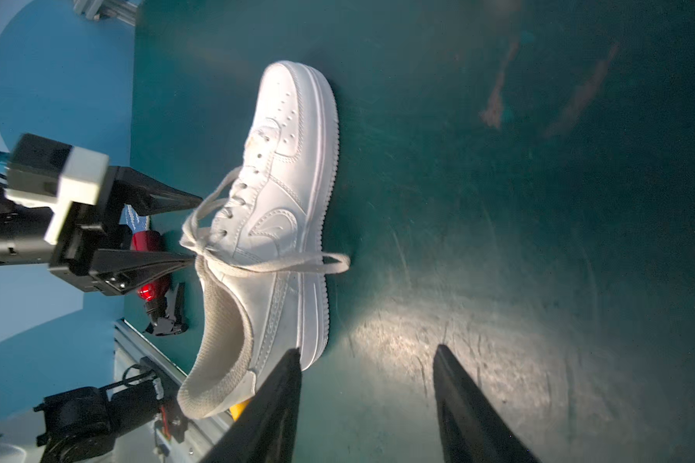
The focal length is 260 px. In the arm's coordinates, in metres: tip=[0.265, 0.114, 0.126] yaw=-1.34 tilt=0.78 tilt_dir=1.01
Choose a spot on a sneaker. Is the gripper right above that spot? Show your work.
Sneaker: at (285, 191)
Going straight down, the gripper lands at: (451, 291)
Gap right in the image ≈ -0.116 m
Gap up in the image ≈ 0.072 m
Image right, in the arm's axes = (cos(yaw), sin(yaw)) = (cos(-1.34), sin(-1.34)) = (0.229, -0.973)
Image up, in the arm's axes = (-sin(yaw), cos(yaw)) = (0.973, 0.229)
Move = gap right × image right + gap up × image up = -0.116 × (0.229, -0.973) + 0.072 × (0.973, 0.229) = (0.043, 0.129) m
New position = tip + move = (0.265, 0.114) + (0.043, 0.129) = (0.308, 0.243) m
Distance to move = √(0.043² + 0.129²) = 0.136 m
Lined up (within 0.02 m)? 0.136 ≥ 0.02, so no
